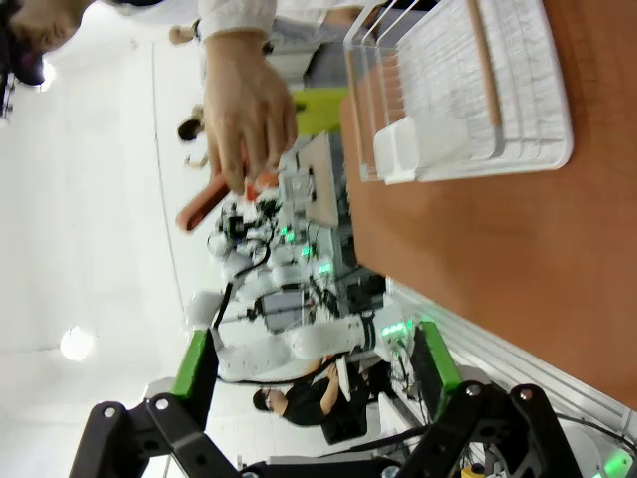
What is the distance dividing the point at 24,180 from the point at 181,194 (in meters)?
2.745

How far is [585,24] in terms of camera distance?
27.3 cm

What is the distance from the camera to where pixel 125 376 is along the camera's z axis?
4.835 meters

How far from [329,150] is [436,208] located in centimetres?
163.1

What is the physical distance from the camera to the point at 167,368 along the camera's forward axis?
506.4 cm

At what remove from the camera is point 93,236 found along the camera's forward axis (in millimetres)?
4707

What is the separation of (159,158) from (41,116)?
2293mm

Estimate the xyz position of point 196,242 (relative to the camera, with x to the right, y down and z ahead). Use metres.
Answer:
(-1.820, -0.051, 5.156)

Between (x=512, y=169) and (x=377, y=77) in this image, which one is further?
(x=377, y=77)

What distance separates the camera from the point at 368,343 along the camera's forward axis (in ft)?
3.819

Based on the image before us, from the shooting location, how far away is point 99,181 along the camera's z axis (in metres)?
4.694

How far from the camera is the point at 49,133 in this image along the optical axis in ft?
14.334

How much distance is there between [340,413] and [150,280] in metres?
3.562

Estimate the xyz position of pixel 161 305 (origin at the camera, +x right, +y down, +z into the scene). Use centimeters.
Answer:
(-237.2, 89.1, 504.9)

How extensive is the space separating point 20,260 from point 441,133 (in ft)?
20.436

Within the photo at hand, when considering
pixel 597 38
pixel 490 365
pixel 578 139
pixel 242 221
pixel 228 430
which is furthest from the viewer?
pixel 228 430

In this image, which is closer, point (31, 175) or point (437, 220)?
point (437, 220)

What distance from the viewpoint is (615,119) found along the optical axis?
27.5 cm

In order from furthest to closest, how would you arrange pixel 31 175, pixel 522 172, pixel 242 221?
pixel 31 175, pixel 242 221, pixel 522 172

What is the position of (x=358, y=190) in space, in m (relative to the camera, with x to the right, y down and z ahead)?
(0.138, -0.194, 1.258)

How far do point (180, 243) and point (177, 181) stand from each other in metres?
0.928

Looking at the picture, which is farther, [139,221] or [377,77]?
[139,221]

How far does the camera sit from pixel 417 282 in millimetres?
876
